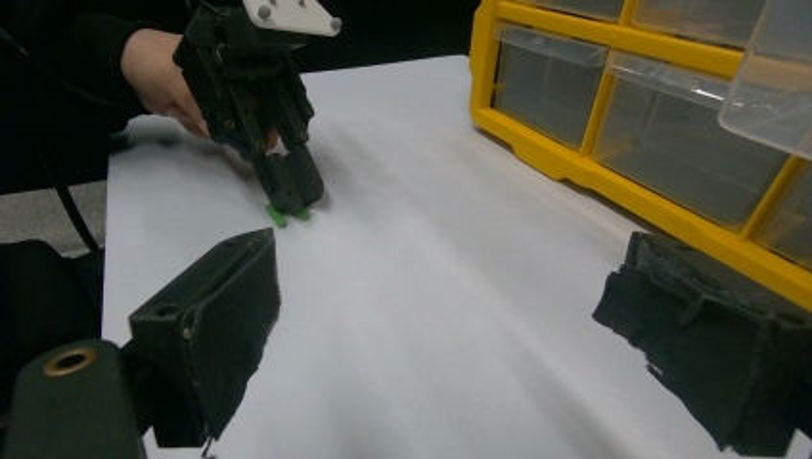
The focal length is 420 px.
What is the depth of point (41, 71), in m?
0.317
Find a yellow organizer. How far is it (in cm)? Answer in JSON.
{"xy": [598, 90], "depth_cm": 29.7}
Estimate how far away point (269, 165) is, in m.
0.275
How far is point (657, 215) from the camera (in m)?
0.279
